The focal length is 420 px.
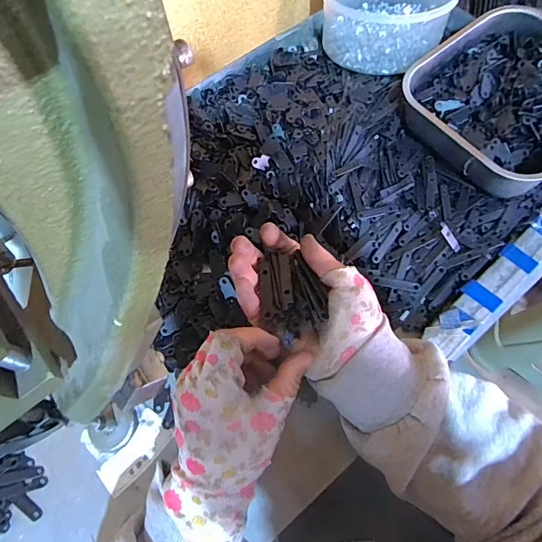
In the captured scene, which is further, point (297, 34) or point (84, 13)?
point (297, 34)

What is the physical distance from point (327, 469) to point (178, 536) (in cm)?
13.7

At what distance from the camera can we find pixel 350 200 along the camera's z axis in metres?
0.420

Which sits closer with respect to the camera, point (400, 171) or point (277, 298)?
point (277, 298)

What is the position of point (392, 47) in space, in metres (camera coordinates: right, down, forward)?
(0.144, -0.265, 0.493)

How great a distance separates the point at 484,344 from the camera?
1145 millimetres

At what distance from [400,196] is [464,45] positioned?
7.80 inches

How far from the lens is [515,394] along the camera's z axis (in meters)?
1.146

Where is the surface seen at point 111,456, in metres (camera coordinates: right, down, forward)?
(-0.138, 0.161, 0.361)

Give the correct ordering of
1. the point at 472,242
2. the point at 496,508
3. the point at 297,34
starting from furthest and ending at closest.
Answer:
the point at 297,34 > the point at 472,242 > the point at 496,508

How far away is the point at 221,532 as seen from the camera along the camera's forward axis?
0.273 metres

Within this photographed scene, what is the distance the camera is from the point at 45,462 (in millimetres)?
360

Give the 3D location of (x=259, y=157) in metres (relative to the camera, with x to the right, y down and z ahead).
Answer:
(-0.012, -0.118, 0.432)

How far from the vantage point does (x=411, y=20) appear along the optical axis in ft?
1.653

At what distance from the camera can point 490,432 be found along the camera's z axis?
31.9 centimetres

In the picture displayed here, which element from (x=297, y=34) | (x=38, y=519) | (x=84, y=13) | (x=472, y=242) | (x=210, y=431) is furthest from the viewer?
(x=297, y=34)

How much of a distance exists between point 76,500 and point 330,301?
0.270m

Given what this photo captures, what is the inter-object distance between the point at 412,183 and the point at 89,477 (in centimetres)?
41.4

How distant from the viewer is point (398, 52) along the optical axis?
492 millimetres

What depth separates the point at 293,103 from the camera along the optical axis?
0.463m

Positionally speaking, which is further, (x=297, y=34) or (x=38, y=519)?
(x=297, y=34)

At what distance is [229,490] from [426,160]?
38.0 cm

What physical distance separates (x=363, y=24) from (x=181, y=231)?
0.348 metres
